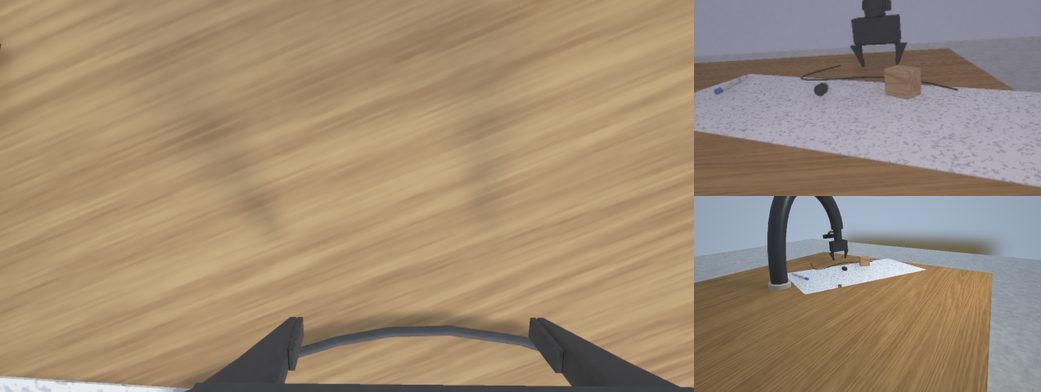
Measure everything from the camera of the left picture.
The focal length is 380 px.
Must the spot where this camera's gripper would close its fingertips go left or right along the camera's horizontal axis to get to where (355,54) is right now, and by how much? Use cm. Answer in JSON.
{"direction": "left", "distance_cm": 2.0}

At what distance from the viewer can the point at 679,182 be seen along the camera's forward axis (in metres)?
0.148

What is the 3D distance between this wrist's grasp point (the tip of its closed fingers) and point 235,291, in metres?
0.072

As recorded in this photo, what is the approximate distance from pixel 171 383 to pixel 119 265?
0.055 meters

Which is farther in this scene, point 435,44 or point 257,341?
point 257,341

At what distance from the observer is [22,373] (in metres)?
0.159

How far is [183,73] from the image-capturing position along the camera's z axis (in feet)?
0.448

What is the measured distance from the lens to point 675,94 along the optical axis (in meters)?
0.141

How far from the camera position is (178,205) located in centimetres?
14.6

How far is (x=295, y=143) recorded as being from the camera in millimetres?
142

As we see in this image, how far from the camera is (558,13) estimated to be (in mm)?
135

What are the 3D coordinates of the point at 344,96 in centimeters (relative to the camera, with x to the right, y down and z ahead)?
(-0.1, -3.6, 13.9)

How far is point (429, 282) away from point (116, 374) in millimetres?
137

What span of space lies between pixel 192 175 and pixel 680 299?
204mm

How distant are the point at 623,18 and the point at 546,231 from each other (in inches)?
3.21

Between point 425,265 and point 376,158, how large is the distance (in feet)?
0.157

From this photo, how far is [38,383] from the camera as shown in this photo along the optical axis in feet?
0.522

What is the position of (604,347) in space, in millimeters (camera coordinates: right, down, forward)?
(110, 65, 162)

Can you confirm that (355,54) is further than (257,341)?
No

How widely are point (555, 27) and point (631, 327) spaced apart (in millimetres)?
127

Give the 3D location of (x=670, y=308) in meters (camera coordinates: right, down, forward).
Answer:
(0.135, 0.047, 0.159)

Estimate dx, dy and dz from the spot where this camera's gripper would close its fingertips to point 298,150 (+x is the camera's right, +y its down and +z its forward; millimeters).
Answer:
(-42, -62, 12)

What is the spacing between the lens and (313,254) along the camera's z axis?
15.1 cm
